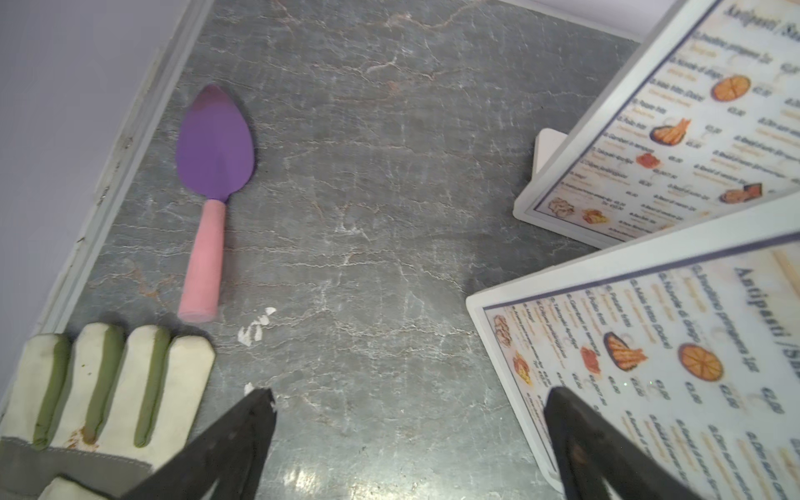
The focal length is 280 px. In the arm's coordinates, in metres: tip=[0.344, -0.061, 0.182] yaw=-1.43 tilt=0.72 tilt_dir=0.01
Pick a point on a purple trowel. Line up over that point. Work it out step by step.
Purple trowel: at (215, 142)
Spot straight below the gripper: (381, 351)
Error right in the image ≈ -0.167 m
Error up in the image ≈ 0.185 m
Image right, in the arm's axes = (cos(yaw), sin(yaw)) = (cos(-1.43), sin(-1.43)) = (0.140, -0.990)
Image up, in the arm's axes = (-sin(yaw), cos(yaw)) = (0.990, 0.140)
Move = error right × image right + error up × image up = -0.167 × (0.140, -0.990) + 0.185 × (0.990, 0.140) = (0.160, 0.191) m
Goal = tip + move = (0.344, -0.061) + (0.160, 0.191) = (0.504, 0.130) m
Length of the move = √(0.160² + 0.191²) = 0.249 m
Already lined up (within 0.02 m)? 0.249 ≥ 0.02, so no
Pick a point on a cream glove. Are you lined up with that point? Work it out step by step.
Cream glove: at (108, 381)
Spot straight below the gripper: (381, 351)
Error right in the image ≈ -0.222 m
Error up in the image ≈ -0.019 m
Image right, in the arm's axes = (cos(yaw), sin(yaw)) = (cos(-1.43), sin(-1.43)) = (0.140, -0.990)
Image up, in the arm's axes = (-sin(yaw), cos(yaw)) = (0.990, 0.140)
Move = error right × image right + error up × image up = -0.222 × (0.140, -0.990) + (-0.019) × (0.990, 0.140) = (-0.050, 0.217) m
Goal = tip + move = (0.344, -0.061) + (-0.050, 0.217) = (0.294, 0.156) m
Length of the move = √((-0.050)² + 0.217²) = 0.223 m
Lined up (within 0.02 m)? 0.223 ≥ 0.02, so no
